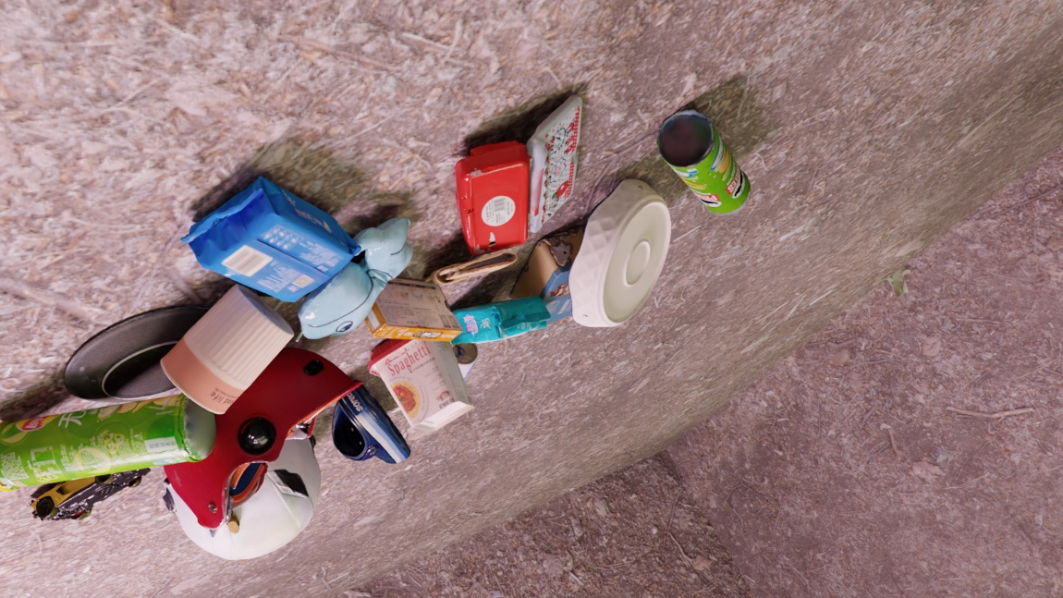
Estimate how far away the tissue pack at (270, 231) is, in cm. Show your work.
Edges: (181, 239), (360, 252)
Physical size ≈ 16.3 cm
Size in pixels = √((360 − 181)² + (252 − 239)²) = 179 px
Focal length ≈ 850 px
Distance from the camera = focal length × physical size ÷ size in pixels = 850 × 16.3 ÷ 179 = 77.4 cm
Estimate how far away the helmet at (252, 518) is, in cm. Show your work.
Edges: (181, 527), (321, 477)
Physical size ≈ 21.9 cm
Size in pixels = √((321 − 181)² + (527 − 477)²) = 149 px
Distance from the camera = focal length × physical size ÷ size in pixels = 850 × 21.9 ÷ 149 = 124.9 cm
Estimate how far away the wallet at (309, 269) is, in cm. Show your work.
Edges: (245, 245), (358, 253)
Physical size ≈ 11.9 cm
Size in pixels = √((358 − 245)² + (253 − 245)²) = 113 px
Distance from the camera = focal length × physical size ÷ size in pixels = 850 × 11.9 ÷ 113 = 89.5 cm
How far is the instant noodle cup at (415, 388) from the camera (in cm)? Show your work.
Edges: (388, 339), (441, 428)
Physical size ≈ 14.4 cm
Size in pixels = √((441 − 388)² + (428 − 339)²) = 104 px
Distance from the camera = focal length × physical size ÷ size in pixels = 850 × 14.4 ÷ 104 = 117.7 cm
